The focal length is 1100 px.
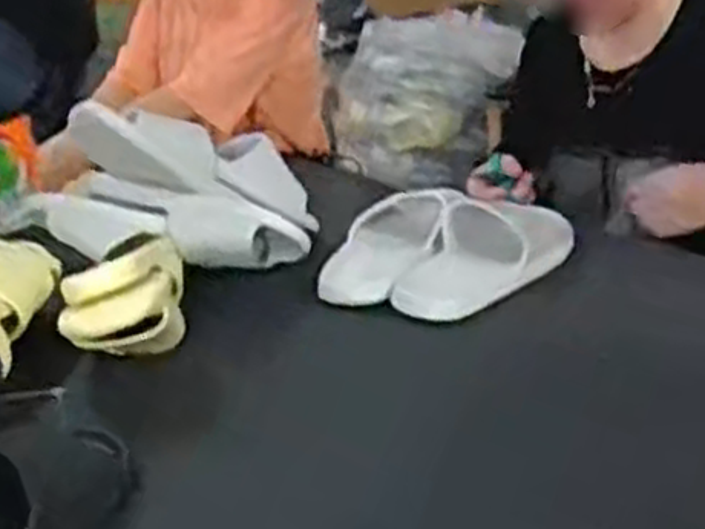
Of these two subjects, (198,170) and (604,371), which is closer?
(604,371)

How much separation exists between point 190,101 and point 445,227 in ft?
2.275

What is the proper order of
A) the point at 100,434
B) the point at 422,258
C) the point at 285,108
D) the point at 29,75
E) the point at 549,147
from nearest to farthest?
1. the point at 100,434
2. the point at 422,258
3. the point at 549,147
4. the point at 285,108
5. the point at 29,75

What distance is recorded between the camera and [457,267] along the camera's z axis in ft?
3.707

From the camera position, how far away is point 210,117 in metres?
1.750

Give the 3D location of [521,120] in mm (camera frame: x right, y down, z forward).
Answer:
(231, -197, 1531)

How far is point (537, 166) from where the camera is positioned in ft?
4.994

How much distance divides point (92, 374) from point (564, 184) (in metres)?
0.756

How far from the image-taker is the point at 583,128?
1.473 metres

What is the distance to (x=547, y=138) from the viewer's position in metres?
1.509

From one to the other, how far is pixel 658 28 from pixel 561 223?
0.328 metres

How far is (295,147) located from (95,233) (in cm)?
74.7

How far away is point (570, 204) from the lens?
1495mm

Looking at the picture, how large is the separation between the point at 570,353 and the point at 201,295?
420 millimetres

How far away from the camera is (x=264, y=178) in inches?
47.50

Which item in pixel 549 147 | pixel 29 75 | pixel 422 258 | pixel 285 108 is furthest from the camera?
pixel 29 75

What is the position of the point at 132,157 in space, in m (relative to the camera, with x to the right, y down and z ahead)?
(-0.229, -0.112, 1.140)

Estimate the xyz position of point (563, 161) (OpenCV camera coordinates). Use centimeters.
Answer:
(28.1, -13.7, 149.9)

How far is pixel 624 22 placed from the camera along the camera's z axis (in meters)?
1.380

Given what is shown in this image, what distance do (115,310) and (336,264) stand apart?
26.8 centimetres

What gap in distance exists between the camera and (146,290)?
1.020 m

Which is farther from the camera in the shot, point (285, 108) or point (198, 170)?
point (285, 108)
